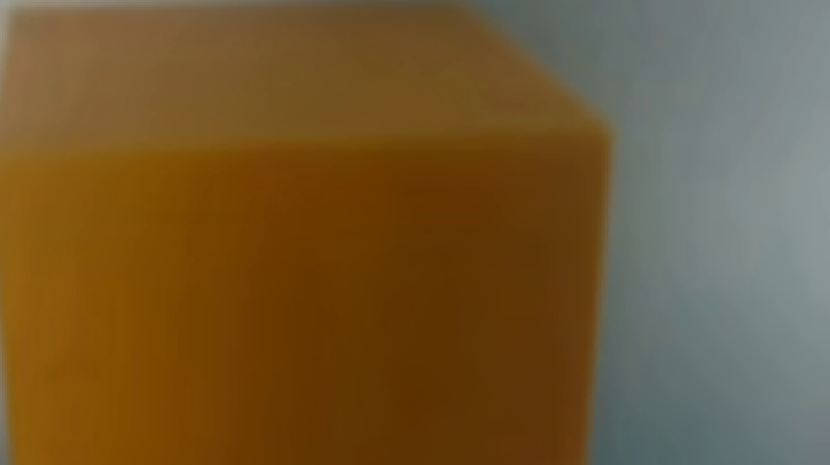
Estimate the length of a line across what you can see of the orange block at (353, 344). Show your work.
Real size ≈ 4.3 cm
Opposite edges: (4, 350), (595, 340)
Size in the image = √((595 − 4)² + (350 − 340)²) = 591 px
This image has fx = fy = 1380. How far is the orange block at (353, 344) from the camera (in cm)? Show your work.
Depth = focal length × real size ÷ size in the image = 1380 × 4.3 ÷ 591 = 10.0 cm
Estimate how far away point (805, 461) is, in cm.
15.5
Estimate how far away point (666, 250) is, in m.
0.142
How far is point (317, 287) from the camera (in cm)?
9.6
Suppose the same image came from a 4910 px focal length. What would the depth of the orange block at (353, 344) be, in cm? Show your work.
Depth = focal length × real size ÷ size in the image = 4910 × 4.3 ÷ 591 = 35.7 cm
